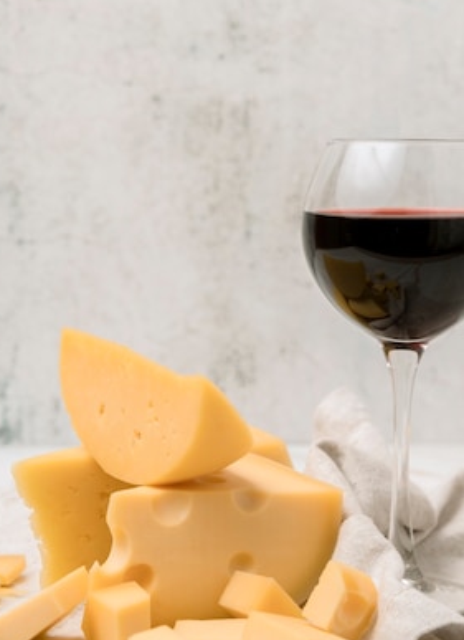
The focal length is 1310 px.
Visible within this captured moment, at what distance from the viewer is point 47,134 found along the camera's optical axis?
56.6 inches

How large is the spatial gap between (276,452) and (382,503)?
10cm

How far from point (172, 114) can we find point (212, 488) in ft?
2.27

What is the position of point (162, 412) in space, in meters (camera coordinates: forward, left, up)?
(0.84, 0.04, -0.06)

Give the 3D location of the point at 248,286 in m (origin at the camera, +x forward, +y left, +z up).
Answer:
(1.49, -0.02, 0.04)

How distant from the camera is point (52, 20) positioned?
1.42 m

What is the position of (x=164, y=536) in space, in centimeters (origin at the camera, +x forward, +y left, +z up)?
(83, 4, -14)

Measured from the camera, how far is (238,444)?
32.6 inches

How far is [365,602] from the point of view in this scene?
796 mm

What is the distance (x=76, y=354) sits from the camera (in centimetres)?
93

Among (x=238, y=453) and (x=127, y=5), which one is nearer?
(x=238, y=453)

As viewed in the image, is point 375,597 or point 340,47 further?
point 340,47

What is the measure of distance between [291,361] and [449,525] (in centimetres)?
48

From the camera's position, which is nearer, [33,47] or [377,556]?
[377,556]

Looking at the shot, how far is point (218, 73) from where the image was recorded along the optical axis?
1439 mm

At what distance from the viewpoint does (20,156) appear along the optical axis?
1.44 metres

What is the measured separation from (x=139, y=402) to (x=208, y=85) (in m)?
0.66

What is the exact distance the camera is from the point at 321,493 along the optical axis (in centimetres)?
87

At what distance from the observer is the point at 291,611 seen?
809 mm

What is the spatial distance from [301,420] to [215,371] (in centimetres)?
11

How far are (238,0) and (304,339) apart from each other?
39cm
